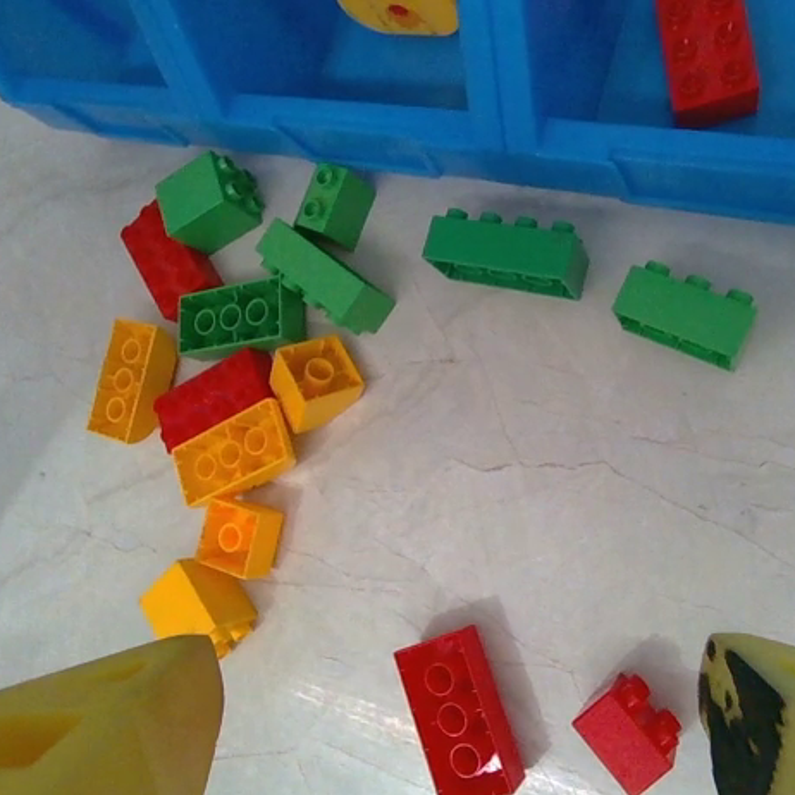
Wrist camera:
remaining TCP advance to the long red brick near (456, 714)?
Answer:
12.1 cm
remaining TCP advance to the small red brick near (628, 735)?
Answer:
9.4 cm
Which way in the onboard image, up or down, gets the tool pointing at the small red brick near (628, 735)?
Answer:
Down
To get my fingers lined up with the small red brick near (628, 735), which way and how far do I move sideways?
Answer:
Right: 6.1 cm
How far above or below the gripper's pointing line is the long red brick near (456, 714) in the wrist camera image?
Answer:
Down: 15.4 cm
